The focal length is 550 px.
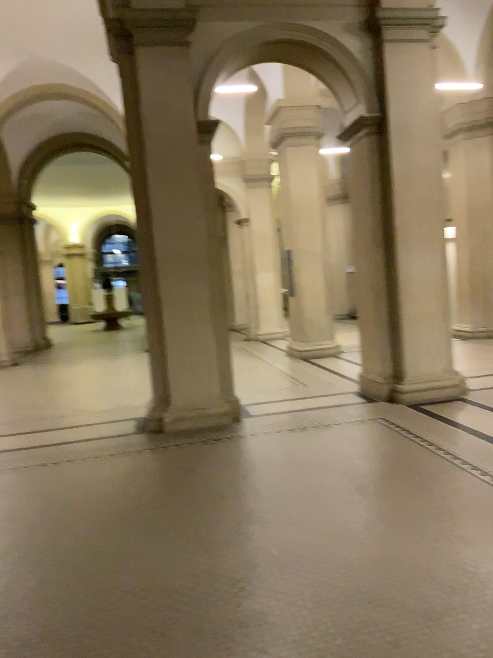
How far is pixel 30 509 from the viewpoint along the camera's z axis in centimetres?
392

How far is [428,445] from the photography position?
15.1ft

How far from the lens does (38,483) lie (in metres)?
4.45

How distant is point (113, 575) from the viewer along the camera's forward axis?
2871 millimetres

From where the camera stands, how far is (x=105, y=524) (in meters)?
3.54

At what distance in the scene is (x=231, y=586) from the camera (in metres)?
2.69

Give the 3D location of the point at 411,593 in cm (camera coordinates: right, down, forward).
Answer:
(75, 124, 249)

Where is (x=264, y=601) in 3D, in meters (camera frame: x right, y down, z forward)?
(0.09, 1.29, 2.54)

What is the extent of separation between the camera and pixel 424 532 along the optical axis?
306cm

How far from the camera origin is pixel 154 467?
458 cm

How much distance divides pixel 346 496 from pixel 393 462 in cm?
74

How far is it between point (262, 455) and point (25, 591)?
90.2 inches

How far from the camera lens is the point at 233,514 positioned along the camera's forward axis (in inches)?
139

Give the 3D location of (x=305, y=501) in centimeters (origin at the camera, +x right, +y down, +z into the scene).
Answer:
(40, 119, 364)
